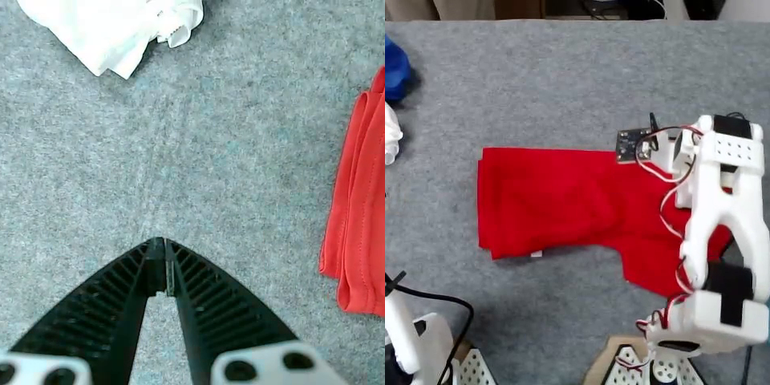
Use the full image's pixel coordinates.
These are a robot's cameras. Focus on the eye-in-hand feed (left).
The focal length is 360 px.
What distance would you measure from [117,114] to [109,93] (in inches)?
0.59

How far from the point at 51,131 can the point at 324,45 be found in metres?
0.193

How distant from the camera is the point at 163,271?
4.72 inches

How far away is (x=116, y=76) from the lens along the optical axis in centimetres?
24.6

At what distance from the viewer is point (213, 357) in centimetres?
7.9

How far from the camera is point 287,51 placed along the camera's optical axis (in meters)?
0.243

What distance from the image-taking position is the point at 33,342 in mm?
80

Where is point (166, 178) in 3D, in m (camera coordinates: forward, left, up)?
(0.252, 0.018, 0.010)

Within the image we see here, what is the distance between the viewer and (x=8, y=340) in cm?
26.7

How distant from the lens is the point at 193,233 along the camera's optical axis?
0.834 feet

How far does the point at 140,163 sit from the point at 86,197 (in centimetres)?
4.5

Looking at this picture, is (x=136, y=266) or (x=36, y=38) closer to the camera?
(x=136, y=266)

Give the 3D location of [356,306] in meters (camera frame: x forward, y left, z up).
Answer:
(0.234, -0.102, -0.071)

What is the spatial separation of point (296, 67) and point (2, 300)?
26.4cm

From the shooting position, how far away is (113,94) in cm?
24.8

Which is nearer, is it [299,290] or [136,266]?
[136,266]

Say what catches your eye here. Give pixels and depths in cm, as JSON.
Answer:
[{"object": "white shirt", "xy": [116, 24], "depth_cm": 22.3}]
